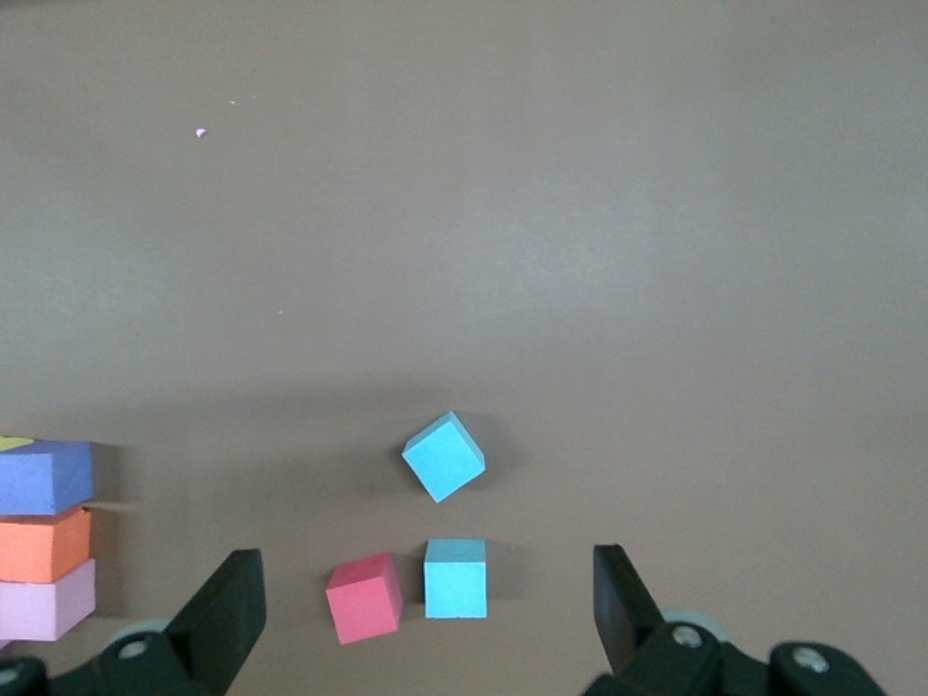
Operator: How do I reposition the tool tip sideways and up or down so it's aimed at the light blue cube at (456, 561)?
A) 0.3 cm to the right, 19.9 cm up B) 0.3 cm to the right, 19.9 cm down
Robot: B
Operator: What is the forward (approach-axis) distance from the jaw tips to the red block at (366, 598)?
A) 19.5 cm B) 37.3 cm C) 71.1 cm
Robot: B
Operator: What's the horizontal offset of the red block at (366, 598) from the tool tip in this view?
A) 8.7 cm to the right B) 8.7 cm to the left
Robot: B
Operator: fingertips to the light blue cube at (456, 561), forward component along the gripper's axis only?
A) 38.1 cm B) 68.8 cm C) 21.1 cm D) 11.7 cm
Robot: A
Operator: Where is the red block at (366, 598) vertically relative to where my hand is pointing, in the wrist camera image?
A) 23.3 cm down B) 23.3 cm up
Robot: A
